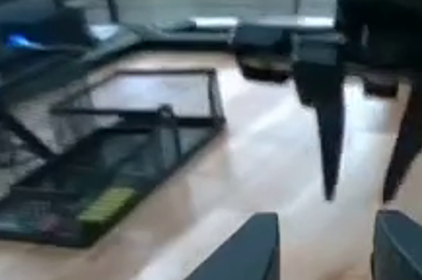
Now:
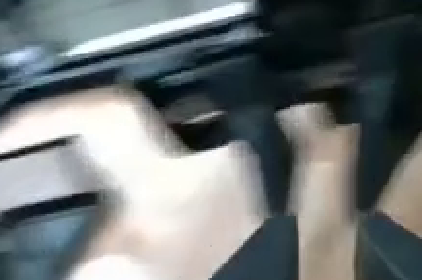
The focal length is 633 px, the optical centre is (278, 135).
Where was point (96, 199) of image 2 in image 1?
[214, 124]
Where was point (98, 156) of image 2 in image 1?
hidden
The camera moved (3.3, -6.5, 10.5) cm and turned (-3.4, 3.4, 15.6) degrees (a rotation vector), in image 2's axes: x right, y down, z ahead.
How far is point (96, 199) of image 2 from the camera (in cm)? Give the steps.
Same point in image 1: (214, 124)
Lens distortion: small
With the camera's turn undone = (214, 124) rotated by (3.4, -3.4, -15.6) degrees = (170, 110)
Shift in y = 110 - 199 = -89 px
Pixels from centre = 110 - 135 = -25 px
Depth = (focal length * move down - pixels from centre * move ahead) / shift = (633 * (-6.5) - (-25) * 10.5) / (-89) = (-4114.5 - (-262.5)) / (-89) = -3852 / (-89) = 43.3 cm
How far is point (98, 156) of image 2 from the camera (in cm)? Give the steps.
Same point in image 1: hidden, so can't triangulate
Estimated depth: about 52.4 cm
